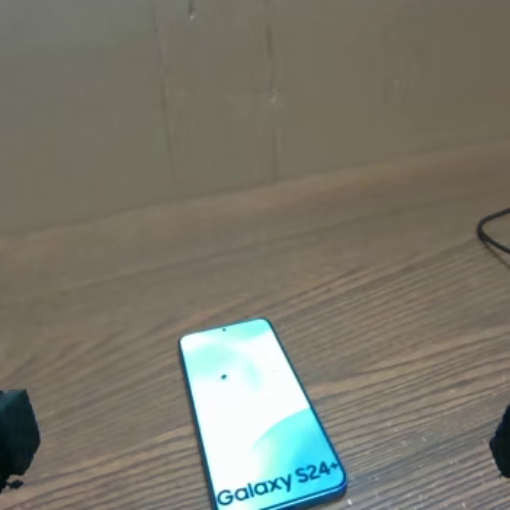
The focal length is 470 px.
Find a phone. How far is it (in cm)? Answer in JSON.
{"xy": [272, 467], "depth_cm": 26.8}
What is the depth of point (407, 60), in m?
0.675
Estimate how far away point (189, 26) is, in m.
0.556
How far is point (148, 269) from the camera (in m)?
0.483
